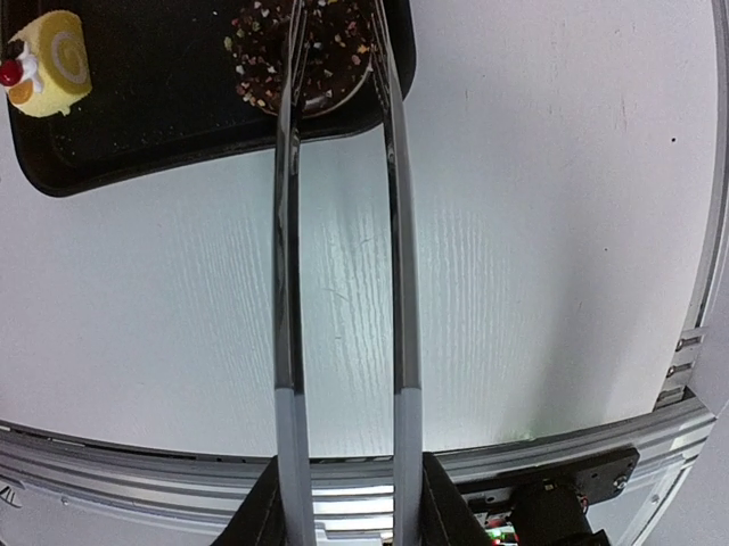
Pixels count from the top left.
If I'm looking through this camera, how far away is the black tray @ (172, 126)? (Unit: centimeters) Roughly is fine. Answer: 19 cm
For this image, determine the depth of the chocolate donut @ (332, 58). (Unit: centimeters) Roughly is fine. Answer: 15 cm
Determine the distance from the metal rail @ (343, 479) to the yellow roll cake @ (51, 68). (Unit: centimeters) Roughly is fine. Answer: 34 cm
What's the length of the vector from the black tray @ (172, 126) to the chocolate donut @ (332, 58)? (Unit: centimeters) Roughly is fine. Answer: 10 cm
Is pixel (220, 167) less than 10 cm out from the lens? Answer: no
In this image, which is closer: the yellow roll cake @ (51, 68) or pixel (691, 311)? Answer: the yellow roll cake @ (51, 68)
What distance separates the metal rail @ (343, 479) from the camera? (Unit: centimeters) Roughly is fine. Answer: 29 cm
